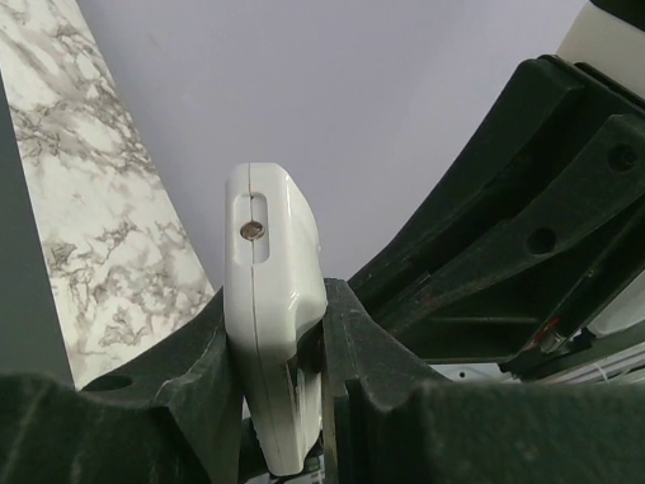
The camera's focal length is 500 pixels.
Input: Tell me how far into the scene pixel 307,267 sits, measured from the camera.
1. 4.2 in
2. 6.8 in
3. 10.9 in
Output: 1
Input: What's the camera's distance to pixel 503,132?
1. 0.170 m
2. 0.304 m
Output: 1
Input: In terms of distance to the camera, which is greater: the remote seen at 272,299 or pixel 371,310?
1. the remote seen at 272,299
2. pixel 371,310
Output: 2
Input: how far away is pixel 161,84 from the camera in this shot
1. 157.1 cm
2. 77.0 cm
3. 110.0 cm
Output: 2
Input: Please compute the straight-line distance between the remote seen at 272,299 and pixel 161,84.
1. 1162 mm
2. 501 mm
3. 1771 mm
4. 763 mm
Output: 4
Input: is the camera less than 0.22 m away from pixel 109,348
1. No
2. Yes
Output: 1
